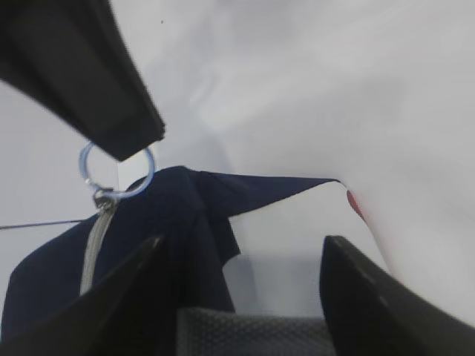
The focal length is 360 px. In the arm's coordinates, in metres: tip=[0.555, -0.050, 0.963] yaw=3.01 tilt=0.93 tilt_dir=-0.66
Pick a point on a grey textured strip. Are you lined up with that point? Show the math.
Grey textured strip: at (252, 334)
Going straight down, the gripper lands at: (456, 225)
Gap right in the picture ≈ 0.009 m (measured in the arm's xy plane; from this camera angle, the point appears left of the landing spot)
Gap up in the picture ≈ -0.019 m
Picture right, in the arm's axes = (cos(yaw), sin(yaw)) = (cos(3.01), sin(3.01)) = (-0.991, 0.131)
Picture up, in the arm's axes = (-sin(yaw), cos(yaw)) = (-0.131, -0.991)
Move = gap right × picture right + gap up × picture up = 0.009 × (-0.991, 0.131) + (-0.019) × (-0.131, -0.991) = (-0.006, 0.020) m
Target = tip + move = (0.555, -0.050) + (-0.006, 0.020) = (0.549, -0.030) m
Distance to move = √((-0.006)² + 0.020²) = 0.021 m
Lined up (within 0.02 m)? 0.021 ≥ 0.02, so no
